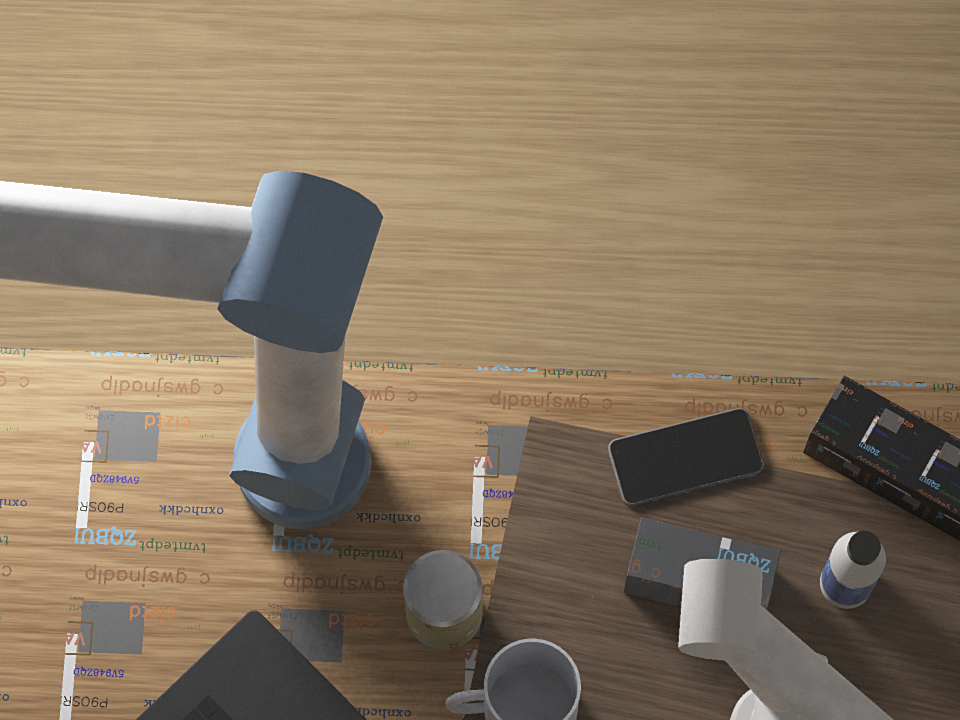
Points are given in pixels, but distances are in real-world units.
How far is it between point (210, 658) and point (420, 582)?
0.761 feet

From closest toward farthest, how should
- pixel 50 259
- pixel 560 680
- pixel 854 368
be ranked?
pixel 50 259, pixel 560 680, pixel 854 368

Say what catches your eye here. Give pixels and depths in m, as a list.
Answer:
- bottle (853,569): 2.705 m
- can (443,599): 2.709 m

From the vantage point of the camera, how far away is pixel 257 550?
2.837m

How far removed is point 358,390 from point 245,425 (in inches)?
5.64

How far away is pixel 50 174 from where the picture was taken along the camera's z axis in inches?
145.64

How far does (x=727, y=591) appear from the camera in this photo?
90.29 inches

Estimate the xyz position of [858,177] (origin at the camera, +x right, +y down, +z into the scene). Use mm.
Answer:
(482, -233, 3696)

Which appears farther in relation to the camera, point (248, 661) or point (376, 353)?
point (376, 353)

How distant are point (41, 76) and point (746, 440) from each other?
1289mm

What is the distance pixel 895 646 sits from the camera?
9.201 feet

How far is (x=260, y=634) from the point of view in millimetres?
2799

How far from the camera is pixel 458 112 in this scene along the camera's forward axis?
3.724 meters

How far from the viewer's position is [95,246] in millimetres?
2272

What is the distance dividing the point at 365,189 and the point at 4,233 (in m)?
1.426

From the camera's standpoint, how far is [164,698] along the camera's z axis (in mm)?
2780

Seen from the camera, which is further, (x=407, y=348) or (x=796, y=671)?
(x=407, y=348)

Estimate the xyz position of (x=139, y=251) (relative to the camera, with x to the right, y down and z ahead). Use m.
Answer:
(-0.266, -0.085, 2.264)
